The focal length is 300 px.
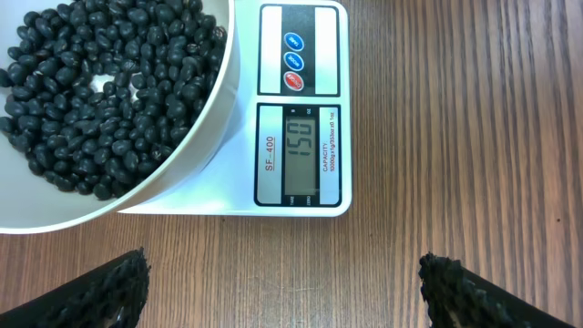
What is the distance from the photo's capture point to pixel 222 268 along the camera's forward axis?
205 millimetres

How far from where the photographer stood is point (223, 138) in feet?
0.635

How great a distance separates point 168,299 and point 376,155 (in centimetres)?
17.7

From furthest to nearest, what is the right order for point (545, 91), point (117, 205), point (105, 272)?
point (545, 91), point (117, 205), point (105, 272)

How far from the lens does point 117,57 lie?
0.181 meters

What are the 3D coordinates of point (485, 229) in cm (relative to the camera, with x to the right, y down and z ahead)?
(12.9, 4.3, 19.5)

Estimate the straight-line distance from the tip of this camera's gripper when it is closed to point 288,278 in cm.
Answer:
11.3

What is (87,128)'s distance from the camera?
166mm

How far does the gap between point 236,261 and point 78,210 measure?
100 millimetres

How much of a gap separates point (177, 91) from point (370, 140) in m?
0.130

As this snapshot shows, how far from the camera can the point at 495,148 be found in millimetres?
202

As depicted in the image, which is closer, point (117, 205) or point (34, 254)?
point (117, 205)

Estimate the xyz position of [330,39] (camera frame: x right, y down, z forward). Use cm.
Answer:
(2.6, -8.7, 20.4)

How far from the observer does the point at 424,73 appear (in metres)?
0.213

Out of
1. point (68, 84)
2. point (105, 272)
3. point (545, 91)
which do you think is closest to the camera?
point (105, 272)

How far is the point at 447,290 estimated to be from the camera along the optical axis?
0.283ft

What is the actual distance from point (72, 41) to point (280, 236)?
0.589 feet

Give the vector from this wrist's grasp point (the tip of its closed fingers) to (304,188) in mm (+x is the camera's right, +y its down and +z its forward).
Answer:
(9, -19, 94)

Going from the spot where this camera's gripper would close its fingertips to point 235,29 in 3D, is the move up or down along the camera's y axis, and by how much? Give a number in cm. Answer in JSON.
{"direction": "up", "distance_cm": 9.0}

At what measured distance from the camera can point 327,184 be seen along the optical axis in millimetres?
190

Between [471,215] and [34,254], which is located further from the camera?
[34,254]

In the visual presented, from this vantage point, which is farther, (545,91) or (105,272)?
(545,91)

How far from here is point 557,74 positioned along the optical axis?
20.6cm

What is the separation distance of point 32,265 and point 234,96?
209mm

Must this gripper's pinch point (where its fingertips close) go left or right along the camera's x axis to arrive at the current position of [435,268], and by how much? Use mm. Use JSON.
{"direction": "right", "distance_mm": 47}

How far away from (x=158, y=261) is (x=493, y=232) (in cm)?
23.0

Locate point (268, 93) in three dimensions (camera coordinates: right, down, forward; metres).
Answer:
(-0.016, -0.048, 0.198)
